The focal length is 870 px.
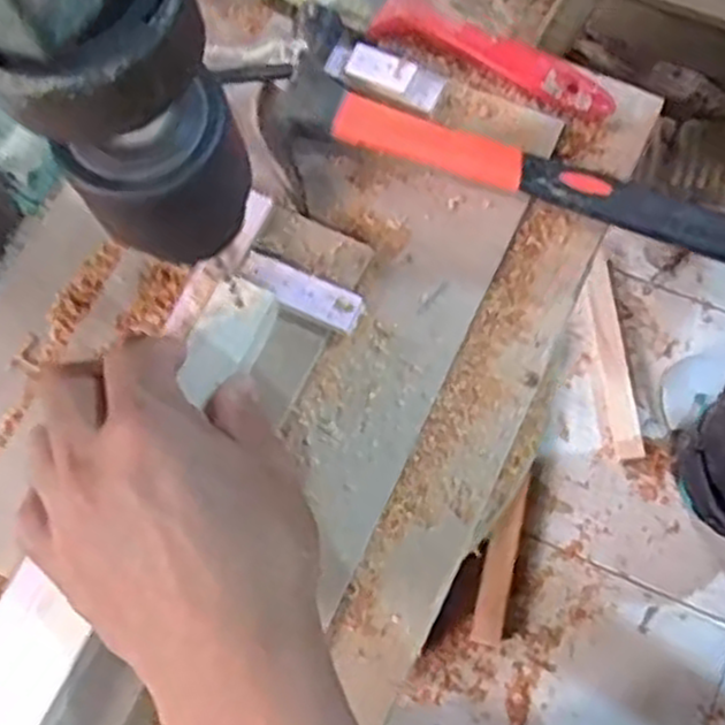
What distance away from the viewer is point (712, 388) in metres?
0.844

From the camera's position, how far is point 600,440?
2.817 ft

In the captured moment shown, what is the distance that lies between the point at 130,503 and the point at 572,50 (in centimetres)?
87.0

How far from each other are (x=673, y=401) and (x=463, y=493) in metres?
0.546

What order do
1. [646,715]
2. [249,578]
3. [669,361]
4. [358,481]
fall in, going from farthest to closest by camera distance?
[669,361]
[646,715]
[358,481]
[249,578]

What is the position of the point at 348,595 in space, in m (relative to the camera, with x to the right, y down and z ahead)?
(-0.006, 0.097, 0.367)

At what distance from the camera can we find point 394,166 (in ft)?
1.373

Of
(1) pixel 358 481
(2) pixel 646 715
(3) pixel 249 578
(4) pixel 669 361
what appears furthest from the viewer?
(4) pixel 669 361

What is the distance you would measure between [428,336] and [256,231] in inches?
3.59

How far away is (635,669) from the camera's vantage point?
0.796 m

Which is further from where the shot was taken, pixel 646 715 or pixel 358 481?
pixel 646 715

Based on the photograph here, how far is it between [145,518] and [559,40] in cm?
83.3

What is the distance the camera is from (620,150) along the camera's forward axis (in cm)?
42.1

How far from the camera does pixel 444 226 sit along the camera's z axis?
410 millimetres

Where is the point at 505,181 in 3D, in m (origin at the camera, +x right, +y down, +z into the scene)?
(0.067, -0.085, 0.406)

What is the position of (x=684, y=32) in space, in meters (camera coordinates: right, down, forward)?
(0.334, -0.342, 0.884)

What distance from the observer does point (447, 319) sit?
396 millimetres

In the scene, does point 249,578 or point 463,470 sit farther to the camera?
point 463,470

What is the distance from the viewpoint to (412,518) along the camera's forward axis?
37.5cm

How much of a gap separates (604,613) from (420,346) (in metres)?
0.520

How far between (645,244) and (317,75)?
23.54 inches

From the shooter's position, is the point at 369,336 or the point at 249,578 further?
the point at 369,336

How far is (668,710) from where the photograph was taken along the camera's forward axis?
784mm
